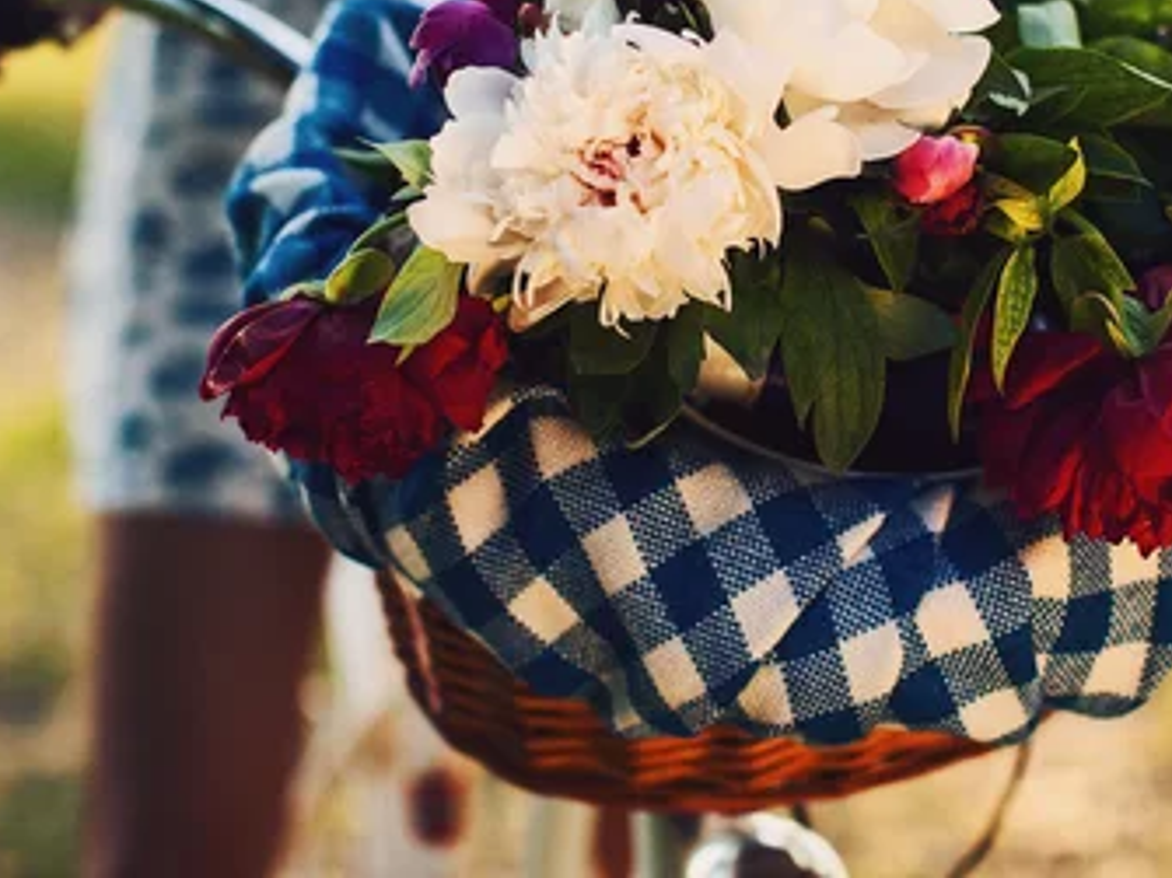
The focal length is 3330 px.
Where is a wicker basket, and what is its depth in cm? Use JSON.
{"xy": [610, 757], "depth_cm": 113.5}
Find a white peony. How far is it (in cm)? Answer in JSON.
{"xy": [610, 173], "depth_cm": 96.2}
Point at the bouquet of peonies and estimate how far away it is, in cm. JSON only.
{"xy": [907, 162], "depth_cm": 99.1}
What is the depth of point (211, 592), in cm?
161.1
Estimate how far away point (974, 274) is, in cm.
105.4
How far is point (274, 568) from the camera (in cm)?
163.0
